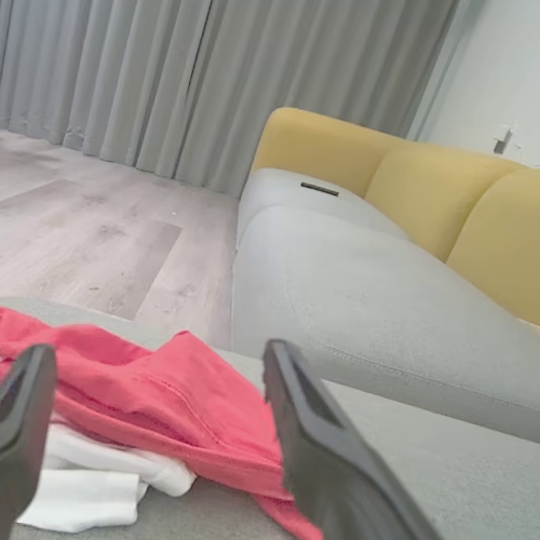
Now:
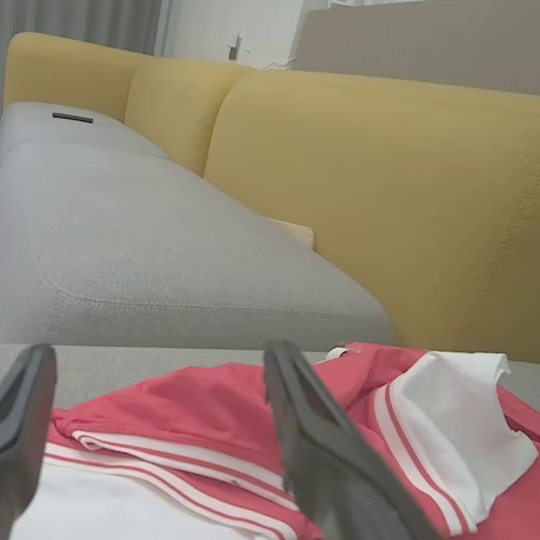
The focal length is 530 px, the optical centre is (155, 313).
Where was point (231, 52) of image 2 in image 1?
[498, 146]
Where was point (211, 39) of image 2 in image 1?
[476, 130]
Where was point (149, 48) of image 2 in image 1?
[403, 131]
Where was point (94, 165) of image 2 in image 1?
[343, 236]
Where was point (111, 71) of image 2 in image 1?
[362, 151]
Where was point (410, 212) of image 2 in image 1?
out of view
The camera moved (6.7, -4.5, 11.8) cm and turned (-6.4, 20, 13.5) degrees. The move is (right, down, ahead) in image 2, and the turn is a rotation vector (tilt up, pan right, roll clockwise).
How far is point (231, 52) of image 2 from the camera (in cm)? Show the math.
In image 1: (498, 146)
Lens distortion: too large to triangulate
Depth ≈ 230.5 cm
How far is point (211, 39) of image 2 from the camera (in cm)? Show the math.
In image 1: (476, 130)
Lens distortion: too large to triangulate
Depth ≈ 257.0 cm
